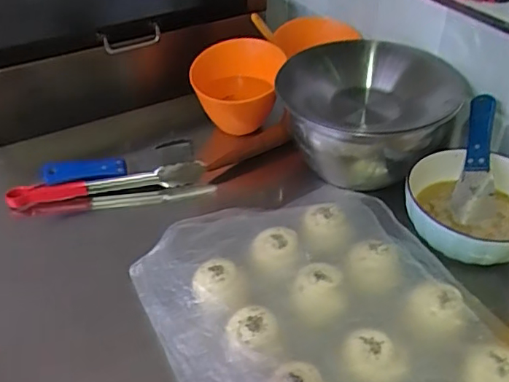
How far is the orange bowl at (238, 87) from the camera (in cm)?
90.6
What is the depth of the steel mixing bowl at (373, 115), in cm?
81.7
